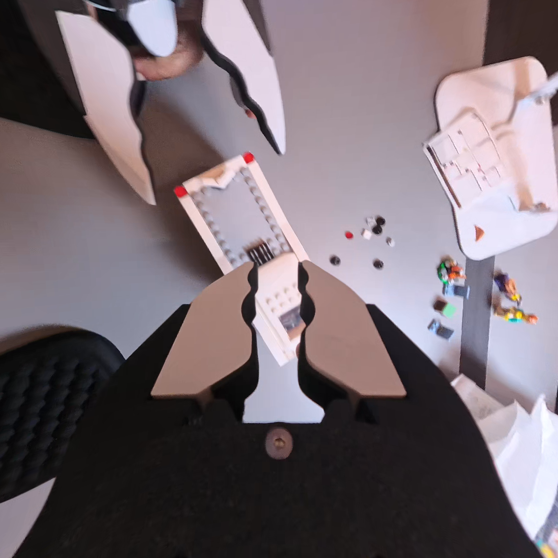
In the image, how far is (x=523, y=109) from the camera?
29.5 cm

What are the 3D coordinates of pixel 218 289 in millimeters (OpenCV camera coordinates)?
(-27, 5, 103)

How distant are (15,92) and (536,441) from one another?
0.577 meters

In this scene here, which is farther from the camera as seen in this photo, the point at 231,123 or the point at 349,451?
the point at 231,123

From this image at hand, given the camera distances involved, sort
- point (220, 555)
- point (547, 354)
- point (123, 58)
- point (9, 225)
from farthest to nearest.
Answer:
point (547, 354), point (9, 225), point (123, 58), point (220, 555)

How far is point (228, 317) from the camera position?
0.088m

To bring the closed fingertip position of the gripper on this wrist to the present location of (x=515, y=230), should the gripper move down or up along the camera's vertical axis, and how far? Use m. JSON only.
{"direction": "up", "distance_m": 0.058}

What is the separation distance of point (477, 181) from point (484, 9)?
199 mm

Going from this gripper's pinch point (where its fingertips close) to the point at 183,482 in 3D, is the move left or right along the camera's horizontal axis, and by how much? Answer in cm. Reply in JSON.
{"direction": "left", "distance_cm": 1.8}

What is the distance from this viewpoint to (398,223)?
0.288m

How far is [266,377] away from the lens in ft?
0.904

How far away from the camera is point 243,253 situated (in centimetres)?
18.1

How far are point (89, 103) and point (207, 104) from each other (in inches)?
5.31

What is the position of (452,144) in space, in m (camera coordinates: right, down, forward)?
(0.210, -0.163, 0.283)

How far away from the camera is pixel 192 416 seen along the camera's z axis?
0.060 meters

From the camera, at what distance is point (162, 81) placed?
0.728 ft

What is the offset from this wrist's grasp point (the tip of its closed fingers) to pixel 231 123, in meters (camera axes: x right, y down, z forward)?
(-0.048, -0.150, 0.094)

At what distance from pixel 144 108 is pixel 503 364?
0.558 metres

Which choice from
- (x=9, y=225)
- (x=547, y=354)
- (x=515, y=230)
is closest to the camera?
(x=9, y=225)

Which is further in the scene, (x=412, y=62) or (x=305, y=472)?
(x=412, y=62)

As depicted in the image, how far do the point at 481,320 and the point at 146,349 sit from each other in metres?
0.416

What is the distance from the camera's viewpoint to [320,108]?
0.254 m

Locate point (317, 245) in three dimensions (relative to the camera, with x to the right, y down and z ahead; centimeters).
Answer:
(4.5, -3.9, 27.1)

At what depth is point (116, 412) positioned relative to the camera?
5.9cm

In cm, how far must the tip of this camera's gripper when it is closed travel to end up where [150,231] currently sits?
16.2

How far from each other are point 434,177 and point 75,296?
0.421 meters

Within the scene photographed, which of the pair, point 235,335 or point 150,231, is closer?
point 235,335
